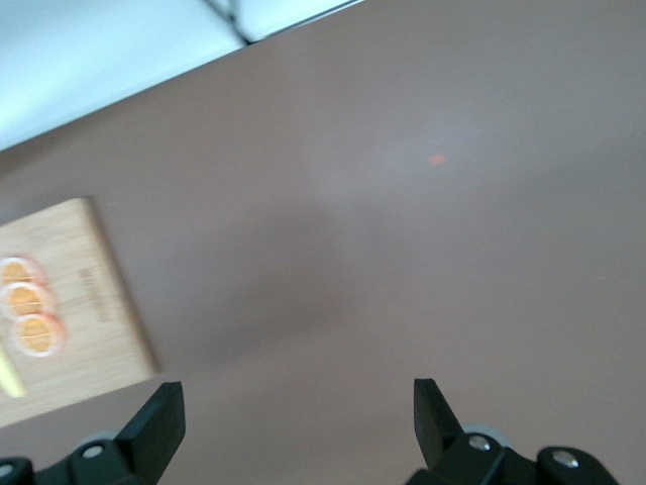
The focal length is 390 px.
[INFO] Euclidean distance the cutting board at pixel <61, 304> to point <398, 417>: 17.5 in.
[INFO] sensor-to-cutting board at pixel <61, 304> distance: 19.1 in.
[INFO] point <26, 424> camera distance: 20.3 in.
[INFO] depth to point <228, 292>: 18.8 in.
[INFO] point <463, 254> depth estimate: 17.8 in.
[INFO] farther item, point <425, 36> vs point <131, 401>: Point <131, 401>.
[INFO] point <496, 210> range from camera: 17.5 in.
